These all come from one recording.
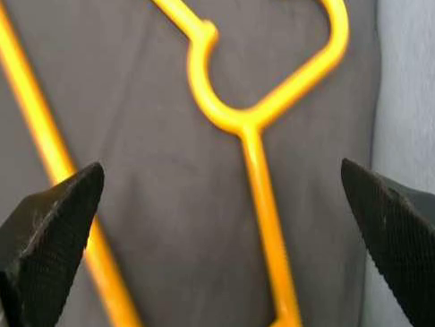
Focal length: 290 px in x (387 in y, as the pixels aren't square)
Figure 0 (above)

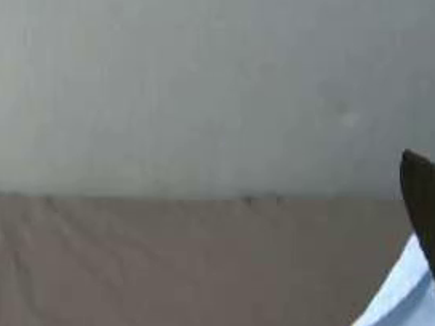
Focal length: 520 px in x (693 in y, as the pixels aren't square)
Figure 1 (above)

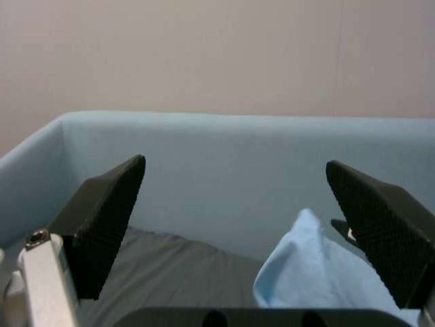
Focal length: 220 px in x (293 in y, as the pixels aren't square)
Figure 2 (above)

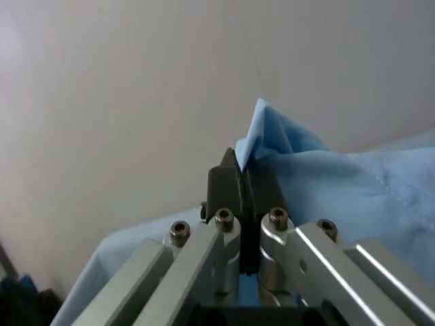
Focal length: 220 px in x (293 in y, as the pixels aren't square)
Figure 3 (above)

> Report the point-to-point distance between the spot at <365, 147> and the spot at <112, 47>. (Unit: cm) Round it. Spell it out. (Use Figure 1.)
Twenty-eight centimetres
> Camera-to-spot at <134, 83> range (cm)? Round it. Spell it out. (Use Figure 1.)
Fifty-eight centimetres
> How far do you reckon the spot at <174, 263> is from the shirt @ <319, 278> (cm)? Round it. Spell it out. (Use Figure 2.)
Forty-nine centimetres
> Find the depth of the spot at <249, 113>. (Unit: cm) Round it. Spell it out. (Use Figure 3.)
Sixty-three centimetres
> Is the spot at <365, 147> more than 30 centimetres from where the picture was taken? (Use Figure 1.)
Yes
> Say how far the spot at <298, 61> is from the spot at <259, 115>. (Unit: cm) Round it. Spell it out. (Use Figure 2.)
Nineteen centimetres
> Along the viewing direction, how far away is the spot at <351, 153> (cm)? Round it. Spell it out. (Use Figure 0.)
Nineteen centimetres
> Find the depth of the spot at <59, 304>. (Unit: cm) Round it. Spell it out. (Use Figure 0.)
Eight centimetres
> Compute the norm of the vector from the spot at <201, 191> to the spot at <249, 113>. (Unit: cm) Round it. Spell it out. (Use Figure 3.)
Twenty-six centimetres
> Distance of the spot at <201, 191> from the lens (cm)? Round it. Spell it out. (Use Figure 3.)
Seventy-six centimetres
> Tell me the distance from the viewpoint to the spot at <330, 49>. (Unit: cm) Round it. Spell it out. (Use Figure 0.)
Nineteen centimetres
